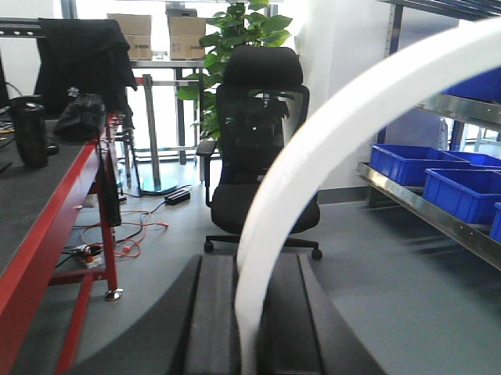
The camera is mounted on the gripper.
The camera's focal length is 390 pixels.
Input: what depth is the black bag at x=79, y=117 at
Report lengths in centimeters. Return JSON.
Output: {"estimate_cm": 136}
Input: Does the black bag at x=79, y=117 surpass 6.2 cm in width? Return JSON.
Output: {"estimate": true}
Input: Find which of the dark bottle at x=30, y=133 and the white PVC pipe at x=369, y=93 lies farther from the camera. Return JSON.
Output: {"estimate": "dark bottle"}
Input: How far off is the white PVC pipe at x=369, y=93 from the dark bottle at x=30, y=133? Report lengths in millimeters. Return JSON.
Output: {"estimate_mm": 1182}
